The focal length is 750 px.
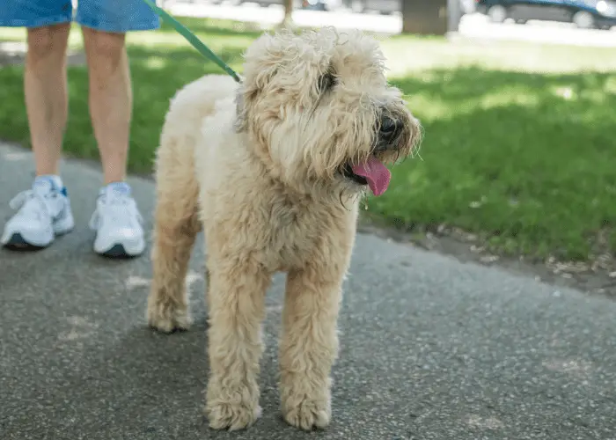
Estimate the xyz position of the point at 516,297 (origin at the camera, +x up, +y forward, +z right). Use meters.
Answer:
(-0.42, 4.03, 1.12)

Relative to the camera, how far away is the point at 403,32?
16.1 metres

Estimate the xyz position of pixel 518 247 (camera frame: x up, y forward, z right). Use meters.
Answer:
(-0.17, 4.68, 1.32)

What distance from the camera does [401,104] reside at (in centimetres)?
249

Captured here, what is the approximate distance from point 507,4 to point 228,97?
944 inches

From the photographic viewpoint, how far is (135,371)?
313 cm

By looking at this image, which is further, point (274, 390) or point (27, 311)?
point (27, 311)

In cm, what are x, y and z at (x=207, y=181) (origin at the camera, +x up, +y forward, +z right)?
(15, 288, -39)

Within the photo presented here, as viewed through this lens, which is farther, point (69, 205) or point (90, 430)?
point (69, 205)

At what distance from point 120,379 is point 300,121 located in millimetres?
1384

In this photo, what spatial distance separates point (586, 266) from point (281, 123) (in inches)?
107

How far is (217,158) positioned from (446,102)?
18.6 feet

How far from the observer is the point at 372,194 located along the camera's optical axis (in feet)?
8.49

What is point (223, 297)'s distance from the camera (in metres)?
2.76

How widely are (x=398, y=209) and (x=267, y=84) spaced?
9.58ft

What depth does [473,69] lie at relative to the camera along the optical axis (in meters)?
10.4

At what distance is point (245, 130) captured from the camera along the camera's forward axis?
2602 mm

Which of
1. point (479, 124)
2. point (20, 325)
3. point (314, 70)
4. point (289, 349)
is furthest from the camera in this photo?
point (479, 124)

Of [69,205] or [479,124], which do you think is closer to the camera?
[69,205]

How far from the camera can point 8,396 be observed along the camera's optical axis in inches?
113

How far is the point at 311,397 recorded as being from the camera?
9.08 feet

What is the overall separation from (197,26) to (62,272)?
13323mm

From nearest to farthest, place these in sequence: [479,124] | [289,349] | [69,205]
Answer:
[289,349]
[69,205]
[479,124]
